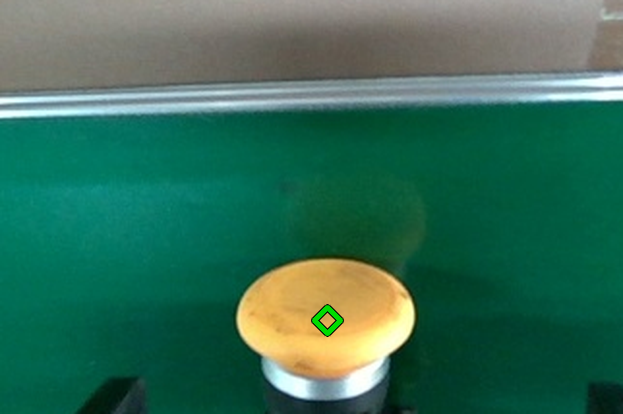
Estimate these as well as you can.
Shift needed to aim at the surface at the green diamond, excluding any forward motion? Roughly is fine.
left 1 cm, then up 2 cm
